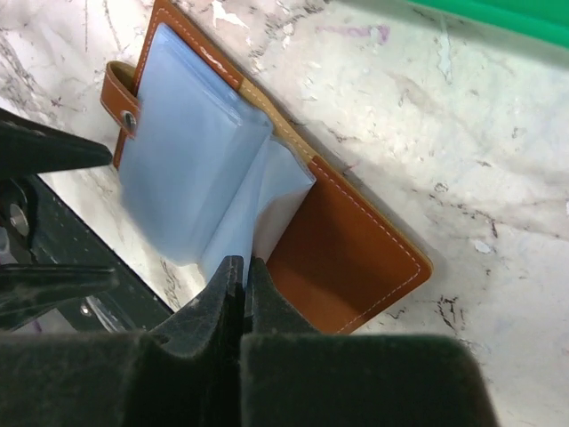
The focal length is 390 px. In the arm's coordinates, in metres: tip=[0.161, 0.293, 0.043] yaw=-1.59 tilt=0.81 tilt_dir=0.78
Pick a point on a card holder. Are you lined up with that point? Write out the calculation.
Card holder: pixel (346, 264)
Where the gripper would land if lowered vertically: (280, 245)
Offset right in the picture ~ 0.030 m
Offset up in the picture ~ -0.001 m
Picture right, in the arm's axes = (cos(yaw), sin(yaw)) = (cos(-1.59), sin(-1.59)) = (-0.019, -1.000)
Picture up, in the arm's axes = (-sin(yaw), cos(yaw)) = (1.000, -0.019)
Move = offset right * picture right + offset up * picture up = 0.030 * (-0.019, -1.000) + (-0.001) * (1.000, -0.019) = (-0.002, -0.030) m
Target = tip + move = (0.161, 0.293) + (-0.002, -0.030) = (0.159, 0.263) m
Length of the move = sqrt((-0.002)**2 + (-0.030)**2) = 0.030 m
Lined up (within 0.02 m)? 0.030 >= 0.02, so no
